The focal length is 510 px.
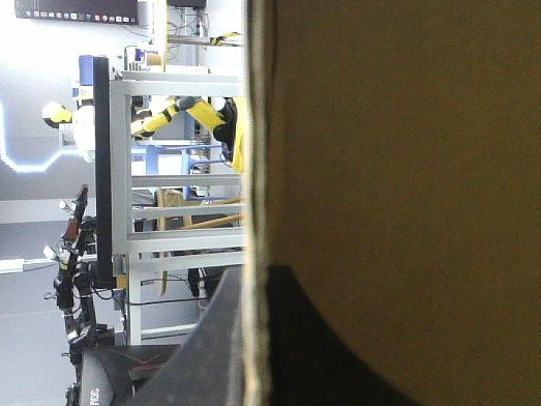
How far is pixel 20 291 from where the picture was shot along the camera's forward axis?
3.75 m

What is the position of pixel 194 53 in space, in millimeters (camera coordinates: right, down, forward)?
(-744, -1477, 4948)

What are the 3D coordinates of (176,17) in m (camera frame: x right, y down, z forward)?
(-0.970, -1.917, 5.151)

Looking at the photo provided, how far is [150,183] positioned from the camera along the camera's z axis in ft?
7.71

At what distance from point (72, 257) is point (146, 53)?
5.303ft

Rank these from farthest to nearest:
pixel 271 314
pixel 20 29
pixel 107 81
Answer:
1. pixel 20 29
2. pixel 107 81
3. pixel 271 314

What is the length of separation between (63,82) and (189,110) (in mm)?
2464

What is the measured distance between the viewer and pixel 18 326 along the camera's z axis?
340.9 cm

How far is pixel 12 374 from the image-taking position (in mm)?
3046

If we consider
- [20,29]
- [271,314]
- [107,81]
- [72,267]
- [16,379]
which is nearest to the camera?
[271,314]

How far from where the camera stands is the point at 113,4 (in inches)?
194.76

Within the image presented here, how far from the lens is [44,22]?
4.86 metres

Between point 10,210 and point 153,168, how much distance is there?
222.7 centimetres

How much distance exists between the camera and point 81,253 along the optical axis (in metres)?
1.88

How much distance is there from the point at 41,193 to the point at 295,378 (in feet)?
19.61

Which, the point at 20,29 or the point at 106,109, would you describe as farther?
the point at 20,29

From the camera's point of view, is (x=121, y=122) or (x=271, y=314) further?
(x=121, y=122)

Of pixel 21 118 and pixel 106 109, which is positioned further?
pixel 21 118

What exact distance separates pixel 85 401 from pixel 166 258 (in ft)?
1.90

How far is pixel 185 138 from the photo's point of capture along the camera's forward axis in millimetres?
5028

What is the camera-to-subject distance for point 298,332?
8.7 centimetres

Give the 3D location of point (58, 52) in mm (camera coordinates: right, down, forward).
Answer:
(-2119, -1507, 4999)

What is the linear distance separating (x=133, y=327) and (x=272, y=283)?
2010 millimetres
